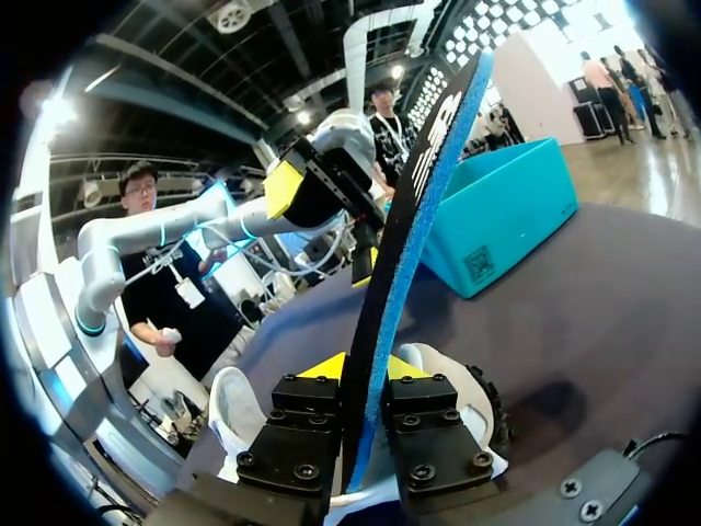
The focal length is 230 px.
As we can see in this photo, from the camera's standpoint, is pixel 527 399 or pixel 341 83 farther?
pixel 341 83

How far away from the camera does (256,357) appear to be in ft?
1.90

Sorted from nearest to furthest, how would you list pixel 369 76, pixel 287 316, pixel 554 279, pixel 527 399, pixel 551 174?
pixel 527 399 → pixel 554 279 → pixel 551 174 → pixel 287 316 → pixel 369 76

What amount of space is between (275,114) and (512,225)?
673.8 cm

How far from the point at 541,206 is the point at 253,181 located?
7628 mm

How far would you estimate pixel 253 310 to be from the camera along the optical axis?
131.05 inches

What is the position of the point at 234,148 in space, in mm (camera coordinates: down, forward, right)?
(-3395, 5071, -3680)

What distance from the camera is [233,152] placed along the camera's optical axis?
17.132ft

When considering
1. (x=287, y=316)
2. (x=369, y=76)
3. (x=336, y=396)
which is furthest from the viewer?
(x=369, y=76)

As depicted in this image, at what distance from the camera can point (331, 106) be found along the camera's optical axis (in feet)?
17.82

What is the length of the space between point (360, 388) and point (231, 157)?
729.0 centimetres

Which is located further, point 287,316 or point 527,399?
point 287,316

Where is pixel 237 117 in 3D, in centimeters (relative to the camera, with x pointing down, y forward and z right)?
(-382.8, 422.0, -325.4)

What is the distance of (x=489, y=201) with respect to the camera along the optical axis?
0.872ft

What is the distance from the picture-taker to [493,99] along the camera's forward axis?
4150 mm

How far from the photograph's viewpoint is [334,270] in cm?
276.7

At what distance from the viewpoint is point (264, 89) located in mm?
3851

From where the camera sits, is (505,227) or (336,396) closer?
(336,396)

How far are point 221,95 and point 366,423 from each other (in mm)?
5966

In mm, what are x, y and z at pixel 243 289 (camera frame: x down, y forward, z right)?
(341, 3459, -2038)

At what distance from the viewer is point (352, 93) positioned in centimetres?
492.5

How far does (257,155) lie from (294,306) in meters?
6.47

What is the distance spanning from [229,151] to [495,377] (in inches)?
282.50
